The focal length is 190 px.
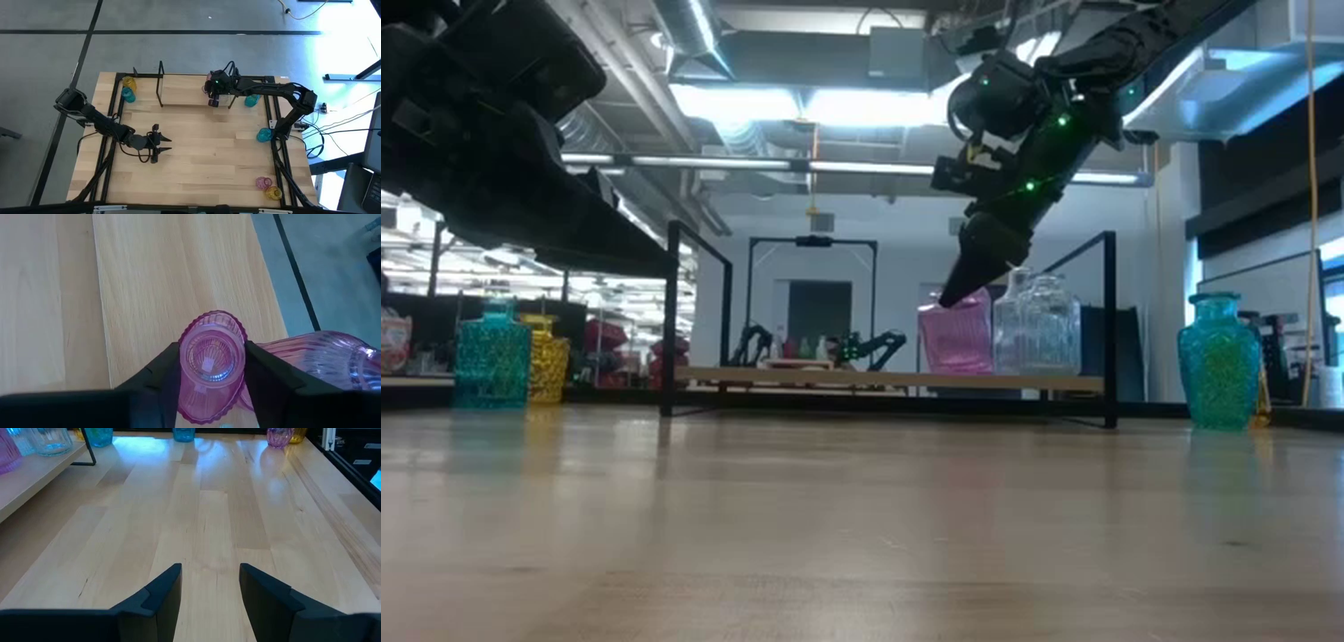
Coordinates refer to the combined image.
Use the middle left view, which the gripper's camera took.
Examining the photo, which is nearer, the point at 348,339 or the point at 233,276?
the point at 348,339

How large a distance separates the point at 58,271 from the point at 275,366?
8.88 inches

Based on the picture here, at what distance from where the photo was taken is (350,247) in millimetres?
1923

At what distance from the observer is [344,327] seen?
5.227ft

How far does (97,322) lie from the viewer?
0.202 m

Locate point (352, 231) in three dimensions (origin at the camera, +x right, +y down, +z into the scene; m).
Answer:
(1.699, -0.926, 2.007)

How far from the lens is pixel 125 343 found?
0.537ft

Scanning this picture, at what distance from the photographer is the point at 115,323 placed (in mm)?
166

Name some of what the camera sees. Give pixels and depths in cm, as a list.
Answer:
- pink vase [212,362]: 10.1 cm

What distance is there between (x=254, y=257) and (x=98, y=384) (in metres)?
0.225

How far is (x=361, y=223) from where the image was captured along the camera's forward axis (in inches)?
82.56

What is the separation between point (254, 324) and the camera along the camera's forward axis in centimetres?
21.2

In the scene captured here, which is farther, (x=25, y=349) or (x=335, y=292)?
(x=335, y=292)

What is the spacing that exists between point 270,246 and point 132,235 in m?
1.628

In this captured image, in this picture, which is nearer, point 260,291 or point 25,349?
point 25,349

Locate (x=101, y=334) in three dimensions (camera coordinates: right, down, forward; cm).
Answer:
(-9.1, 1.5, 20.0)

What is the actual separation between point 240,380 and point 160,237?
0.166 meters

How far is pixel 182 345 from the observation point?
10.1 cm
